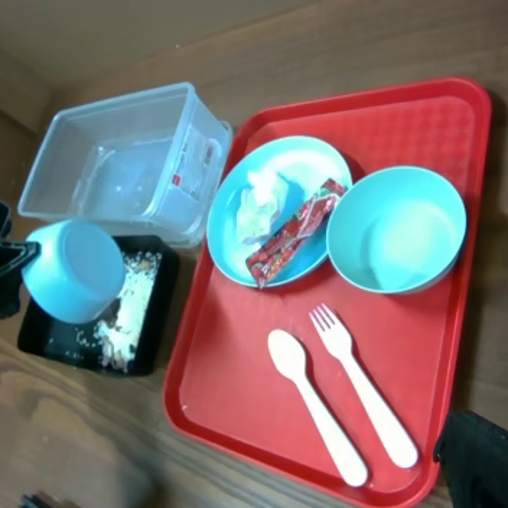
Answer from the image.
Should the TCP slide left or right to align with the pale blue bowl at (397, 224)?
Right
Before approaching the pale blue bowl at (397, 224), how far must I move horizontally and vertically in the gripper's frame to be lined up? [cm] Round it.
17 cm right, 9 cm down
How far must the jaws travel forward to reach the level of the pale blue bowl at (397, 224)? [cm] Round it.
36 cm
